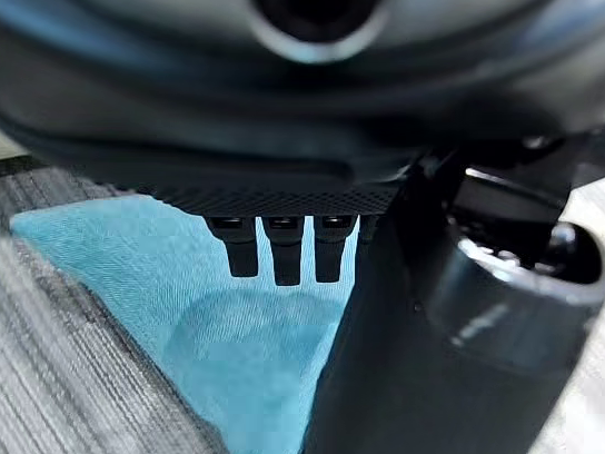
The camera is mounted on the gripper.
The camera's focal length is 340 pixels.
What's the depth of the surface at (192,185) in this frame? The surface at (192,185) sits 7cm from the camera.
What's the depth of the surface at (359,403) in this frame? The surface at (359,403) sits 6cm from the camera.
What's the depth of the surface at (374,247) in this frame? The surface at (374,247) sits 7cm from the camera.
